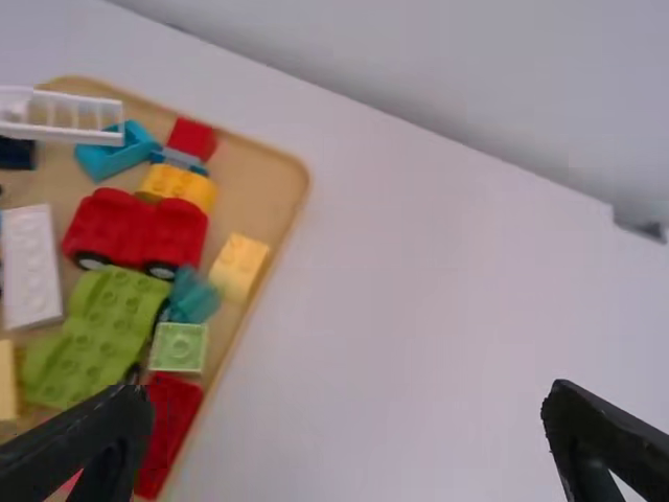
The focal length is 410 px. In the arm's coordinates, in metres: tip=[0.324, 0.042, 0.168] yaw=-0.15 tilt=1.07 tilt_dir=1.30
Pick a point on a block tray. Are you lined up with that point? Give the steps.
Block tray: at (274, 173)
Going straight down, the gripper lands at: (280, 484)
Gap right in the picture ≈ -0.027 m
Gap up in the picture ≈ 0.258 m
Picture right, in the arm's axes = (cos(yaw), sin(yaw)) = (cos(-0.15), sin(-0.15)) = (0.989, -0.149)
Picture up, in the arm's axes = (-sin(yaw), cos(yaw)) = (0.149, 0.989)
Move = gap right · picture right + gap up · picture up = -0.027 · (0.989, -0.149) + 0.258 · (0.149, 0.989) = (0.012, 0.259) m
Goal = tip + move = (0.324, 0.042) + (0.012, 0.259) = (0.336, 0.301) m
Length of the move = √(0.012² + 0.259²) = 0.259 m
Lined up (within 0.02 m)? 0.259 ≥ 0.02, so no
